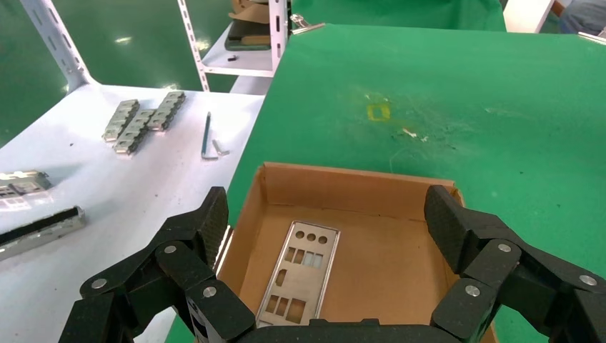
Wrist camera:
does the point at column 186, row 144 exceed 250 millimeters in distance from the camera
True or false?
true
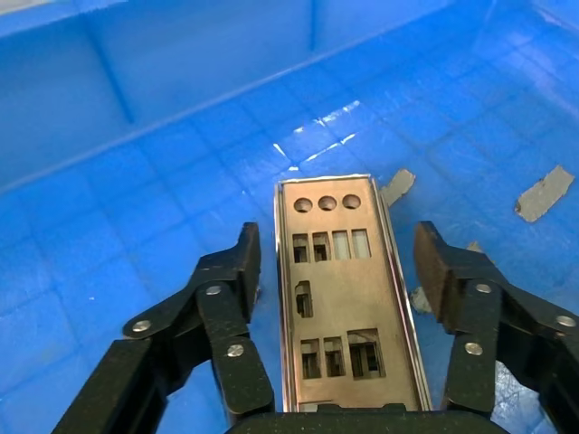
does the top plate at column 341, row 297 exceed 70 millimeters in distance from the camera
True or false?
true
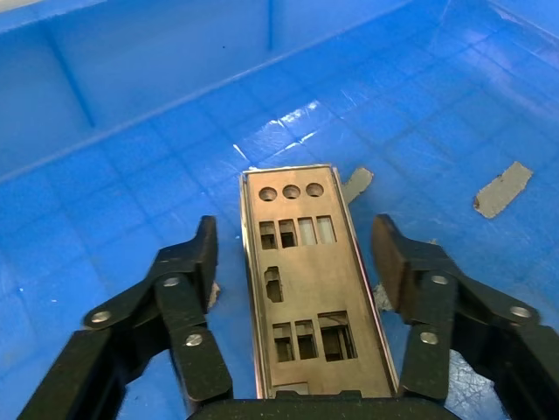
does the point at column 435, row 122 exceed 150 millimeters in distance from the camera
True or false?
true
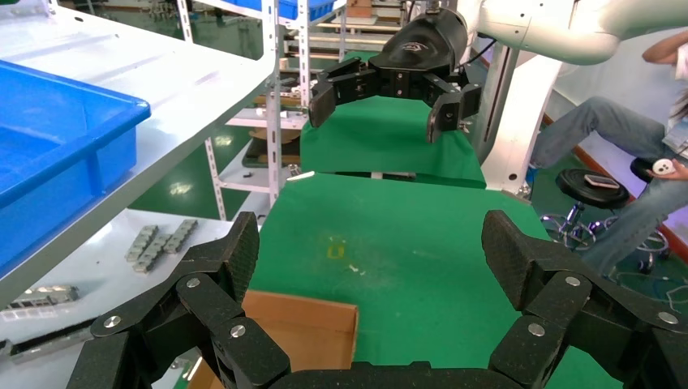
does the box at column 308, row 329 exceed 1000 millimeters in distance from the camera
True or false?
false
